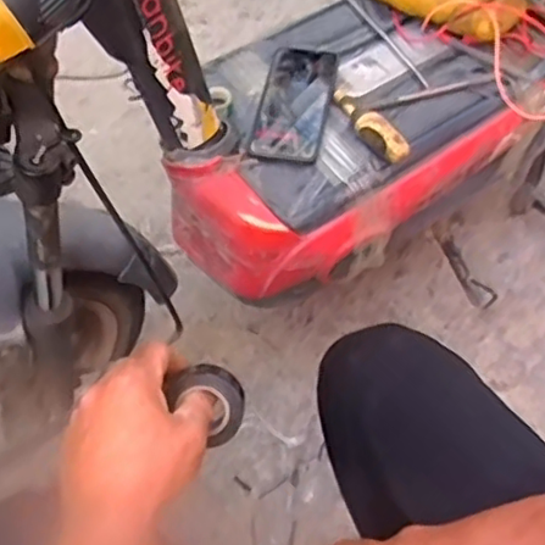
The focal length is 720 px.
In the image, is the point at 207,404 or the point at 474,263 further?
the point at 474,263

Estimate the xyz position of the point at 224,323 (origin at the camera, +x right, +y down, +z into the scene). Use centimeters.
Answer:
(-7.4, 8.0, 112.3)

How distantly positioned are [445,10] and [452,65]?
65mm

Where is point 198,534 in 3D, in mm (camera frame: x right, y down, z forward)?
(-97, 341, 936)

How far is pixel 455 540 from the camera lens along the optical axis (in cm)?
50.4

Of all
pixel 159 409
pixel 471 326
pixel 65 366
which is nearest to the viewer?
pixel 159 409

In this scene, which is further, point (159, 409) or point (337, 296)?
point (337, 296)

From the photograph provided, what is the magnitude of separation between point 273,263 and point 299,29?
1.106ft

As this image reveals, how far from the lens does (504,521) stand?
0.489m

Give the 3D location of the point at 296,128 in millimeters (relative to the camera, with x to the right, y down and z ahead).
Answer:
(27, -160, 805)

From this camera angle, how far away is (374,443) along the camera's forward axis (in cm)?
64.3

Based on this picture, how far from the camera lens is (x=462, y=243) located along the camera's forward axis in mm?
1180

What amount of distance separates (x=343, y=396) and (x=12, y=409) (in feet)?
1.260

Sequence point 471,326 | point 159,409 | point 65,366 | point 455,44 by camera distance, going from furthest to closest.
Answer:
point 471,326 → point 455,44 → point 65,366 → point 159,409

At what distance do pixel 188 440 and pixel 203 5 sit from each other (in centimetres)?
128.2

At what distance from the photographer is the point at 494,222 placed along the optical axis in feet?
3.966

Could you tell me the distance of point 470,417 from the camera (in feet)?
2.102

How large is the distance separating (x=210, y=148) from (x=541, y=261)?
671 mm

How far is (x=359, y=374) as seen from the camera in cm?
67.7

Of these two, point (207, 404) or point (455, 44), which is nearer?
point (207, 404)

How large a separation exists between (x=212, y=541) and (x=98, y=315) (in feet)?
1.082

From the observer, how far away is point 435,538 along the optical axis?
51.3 cm

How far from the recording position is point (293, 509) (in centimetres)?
95.7
